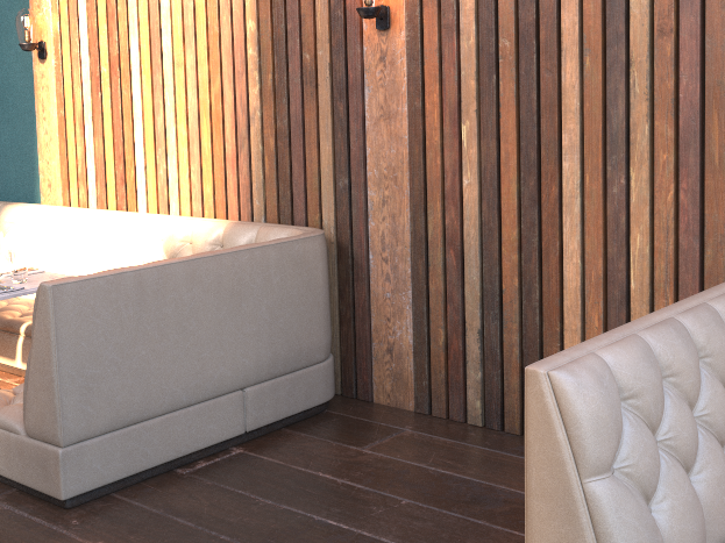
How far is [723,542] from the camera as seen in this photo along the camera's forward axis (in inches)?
111

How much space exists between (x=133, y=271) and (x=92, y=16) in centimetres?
267

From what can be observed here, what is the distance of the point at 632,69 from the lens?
3997mm

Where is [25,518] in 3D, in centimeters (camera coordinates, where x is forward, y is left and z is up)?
(377, 124, -90)

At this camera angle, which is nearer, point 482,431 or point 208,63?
point 482,431

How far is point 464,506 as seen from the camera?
3844 millimetres

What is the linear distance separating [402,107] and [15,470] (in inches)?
89.8

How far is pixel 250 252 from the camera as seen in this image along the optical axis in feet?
14.6

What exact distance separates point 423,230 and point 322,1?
3.99 ft

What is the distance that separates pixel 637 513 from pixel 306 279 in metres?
2.51

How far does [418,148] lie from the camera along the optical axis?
468 centimetres

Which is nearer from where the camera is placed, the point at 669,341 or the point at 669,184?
the point at 669,341

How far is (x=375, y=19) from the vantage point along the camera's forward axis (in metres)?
4.73

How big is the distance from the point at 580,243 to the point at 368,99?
1241mm

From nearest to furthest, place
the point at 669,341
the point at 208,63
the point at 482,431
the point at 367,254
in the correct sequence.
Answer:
the point at 669,341 < the point at 482,431 < the point at 367,254 < the point at 208,63

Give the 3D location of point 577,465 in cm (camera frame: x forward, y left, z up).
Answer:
(242, -49, -44)

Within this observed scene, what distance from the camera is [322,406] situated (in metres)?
4.95

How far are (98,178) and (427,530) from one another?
3.48 m

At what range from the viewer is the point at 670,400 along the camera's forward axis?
2.73m

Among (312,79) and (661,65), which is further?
(312,79)

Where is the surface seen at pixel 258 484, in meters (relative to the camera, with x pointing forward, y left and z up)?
(4.07, 0.41, -0.83)

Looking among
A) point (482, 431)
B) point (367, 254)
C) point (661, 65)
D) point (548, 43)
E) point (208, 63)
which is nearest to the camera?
point (661, 65)

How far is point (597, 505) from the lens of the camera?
2413 mm
